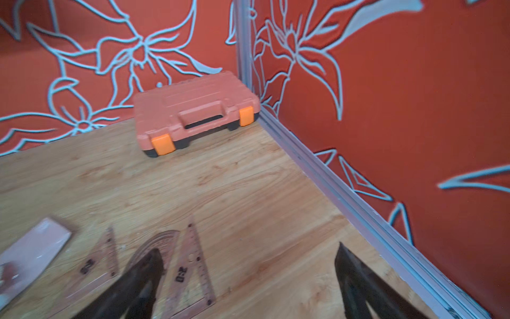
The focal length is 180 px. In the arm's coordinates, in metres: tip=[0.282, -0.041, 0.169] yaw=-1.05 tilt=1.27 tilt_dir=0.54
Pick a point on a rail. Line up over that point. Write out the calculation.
Rail: at (344, 193)
Where the gripper would land: (255, 309)
Gap right in the picture ≈ 0.181 m
Gap up in the picture ≈ 0.180 m
Picture right, in the arm's axes = (cos(yaw), sin(yaw)) = (cos(-1.05), sin(-1.05)) = (0.498, -0.867)
Picture up, in the arm's axes = (-sin(yaw), cos(yaw)) = (0.867, 0.498)
Move = gap right · picture right + gap up · picture up = 0.181 · (0.498, -0.867) + 0.180 · (0.867, 0.498) = (0.246, -0.067) m
Target = tip + move = (0.282, -0.041) + (0.246, -0.067) = (0.528, -0.108) m
Length of the move = √(0.246² + (-0.067)²) = 0.255 m
Lined up before the move (within 0.02 m)? 0.255 ≥ 0.02, so no
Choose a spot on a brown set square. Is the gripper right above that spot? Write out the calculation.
Brown set square: at (190, 265)
Where the gripper would land: (255, 309)
Gap right in the picture ≈ -0.087 m
Gap up in the picture ≈ 0.042 m
Picture right, in the arm's axes = (cos(yaw), sin(yaw)) = (cos(-1.05), sin(-1.05)) = (0.498, -0.867)
Picture up, in the arm's axes = (-sin(yaw), cos(yaw)) = (0.867, 0.498)
Move = gap right · picture right + gap up · picture up = -0.087 · (0.498, -0.867) + 0.042 · (0.867, 0.498) = (-0.007, 0.096) m
Target = tip + move = (0.282, -0.041) + (-0.007, 0.096) = (0.275, 0.055) m
Length of the move = √((-0.007)² + 0.096²) = 0.096 m
Lined up (within 0.02 m)? 0.096 ≥ 0.02, so no
